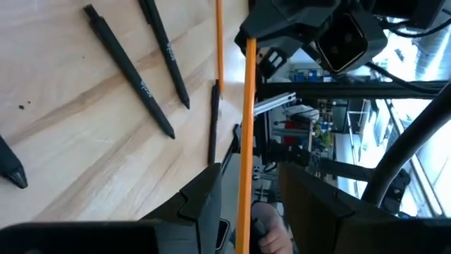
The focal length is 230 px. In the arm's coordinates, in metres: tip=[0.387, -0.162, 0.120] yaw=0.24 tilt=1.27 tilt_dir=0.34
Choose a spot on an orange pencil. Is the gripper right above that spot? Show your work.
Orange pencil: pixel (243, 203)
Going straight down, the gripper lands at: (65, 145)
Gap right in the image ≈ 0.020 m
Gap up in the image ≈ -0.032 m
Image right, in the arm's axes = (cos(yaw), sin(yaw)) = (cos(0.24), sin(0.24)) = (0.971, 0.238)
Image up, in the arm's axes = (-sin(yaw), cos(yaw)) = (-0.238, 0.971)
Move = gap right × image right + gap up × image up = 0.020 × (0.971, 0.238) + (-0.032) × (-0.238, 0.971) = (0.027, -0.026) m
Target = tip + move = (0.387, -0.162) + (0.027, -0.026) = (0.414, -0.188) m
Length of the move = √(0.027² + (-0.026)²) = 0.037 m
Lined up (within 0.02 m)? 0.037 ≥ 0.02, so no
